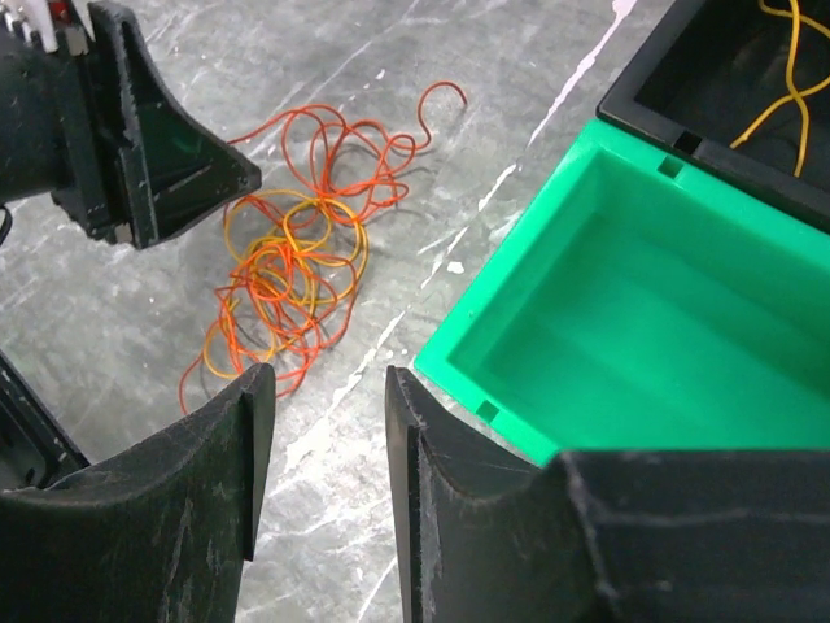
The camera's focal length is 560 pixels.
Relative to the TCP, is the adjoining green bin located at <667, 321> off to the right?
yes
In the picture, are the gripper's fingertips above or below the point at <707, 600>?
above
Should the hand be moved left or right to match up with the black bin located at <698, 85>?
right
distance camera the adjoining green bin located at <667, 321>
26.5cm
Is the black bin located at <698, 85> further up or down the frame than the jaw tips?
up
